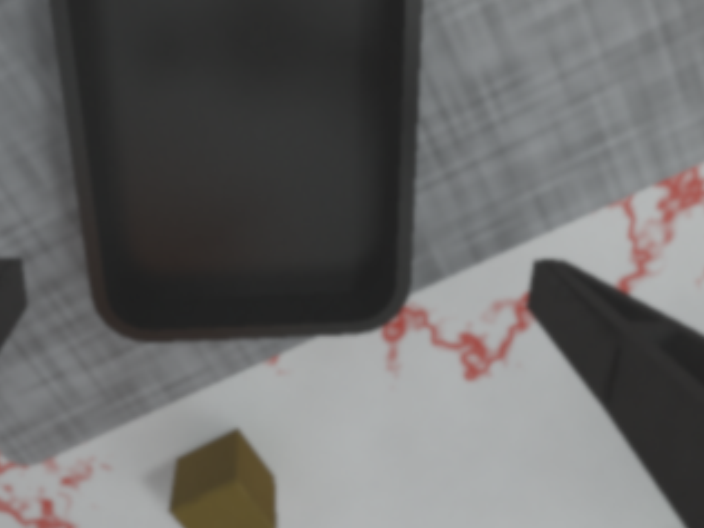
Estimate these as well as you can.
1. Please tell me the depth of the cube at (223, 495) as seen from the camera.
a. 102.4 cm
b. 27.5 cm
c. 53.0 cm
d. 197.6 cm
b.
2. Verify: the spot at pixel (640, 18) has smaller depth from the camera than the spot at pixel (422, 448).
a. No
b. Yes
b.
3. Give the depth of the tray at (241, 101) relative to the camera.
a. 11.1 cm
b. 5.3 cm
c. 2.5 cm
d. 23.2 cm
d.
